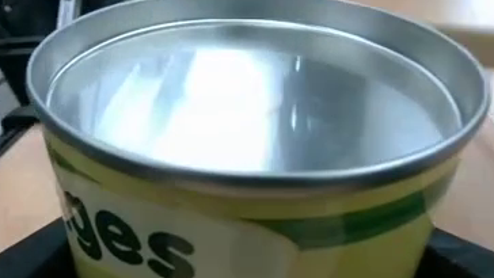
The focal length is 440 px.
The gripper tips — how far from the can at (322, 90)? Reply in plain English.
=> Straight-line range from the fingertips to the can at (322, 90): 0.040 meters.
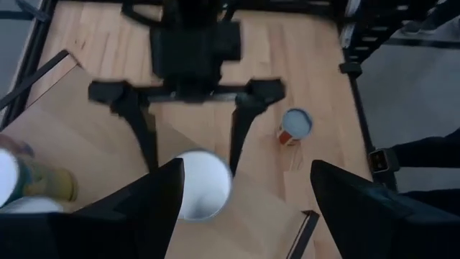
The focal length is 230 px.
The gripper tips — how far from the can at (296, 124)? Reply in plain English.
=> Straight-line range from the fingertips to the can at (296, 124): 0.376 meters.
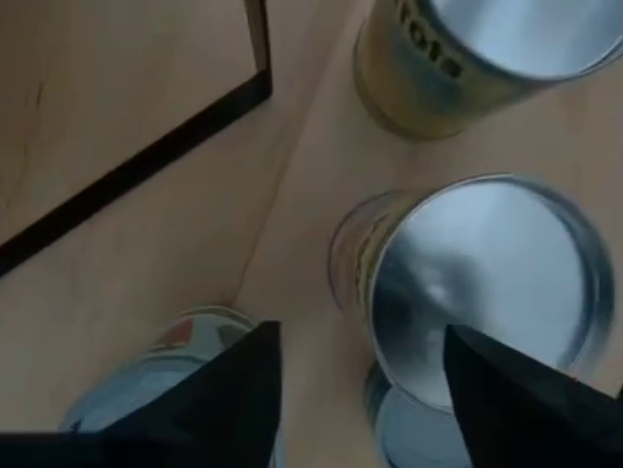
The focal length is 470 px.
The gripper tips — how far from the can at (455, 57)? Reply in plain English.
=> Straight-line range from the fingertips to the can at (455, 57): 0.077 meters.
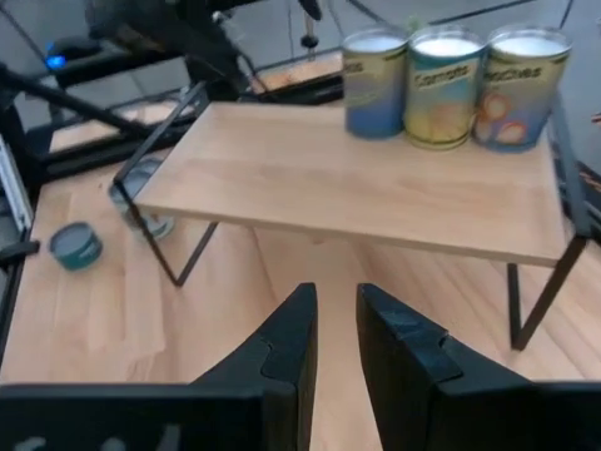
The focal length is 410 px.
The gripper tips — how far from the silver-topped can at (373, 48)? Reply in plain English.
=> Straight-line range from the fingertips to the silver-topped can at (373, 48): 0.327 meters.
